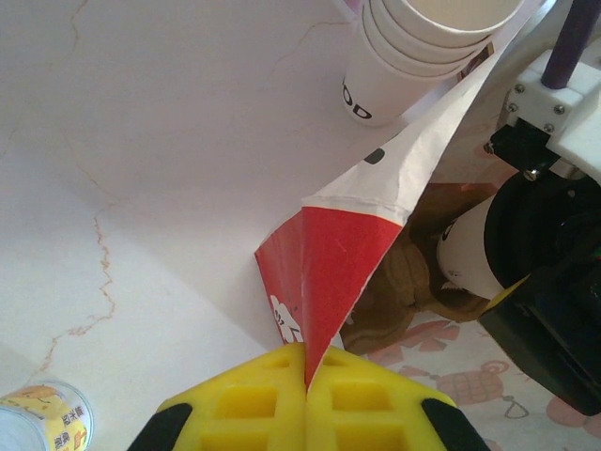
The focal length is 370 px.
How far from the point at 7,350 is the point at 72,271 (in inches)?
2.99

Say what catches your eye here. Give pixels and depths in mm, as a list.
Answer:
- gift bag (329,254): 80 mm

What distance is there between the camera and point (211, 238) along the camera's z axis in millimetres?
321

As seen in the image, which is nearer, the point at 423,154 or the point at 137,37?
the point at 423,154

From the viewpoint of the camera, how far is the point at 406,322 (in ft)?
1.044

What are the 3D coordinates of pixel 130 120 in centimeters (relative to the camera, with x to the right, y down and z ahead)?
(-15.2, -9.3, 32.8)

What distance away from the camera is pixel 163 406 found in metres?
0.064

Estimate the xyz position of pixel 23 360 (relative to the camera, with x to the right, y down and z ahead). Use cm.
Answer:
(-21.9, 10.7, 28.8)

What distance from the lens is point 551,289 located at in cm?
13.8

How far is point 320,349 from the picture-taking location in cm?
7.1

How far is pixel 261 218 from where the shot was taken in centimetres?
32.9

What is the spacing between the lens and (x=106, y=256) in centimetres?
30.8

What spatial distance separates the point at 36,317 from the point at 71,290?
0.108ft

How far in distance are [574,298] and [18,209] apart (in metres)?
0.380

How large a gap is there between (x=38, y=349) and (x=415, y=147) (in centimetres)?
33.5

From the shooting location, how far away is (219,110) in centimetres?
33.9

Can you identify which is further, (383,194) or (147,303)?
(147,303)

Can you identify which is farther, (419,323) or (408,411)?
(419,323)
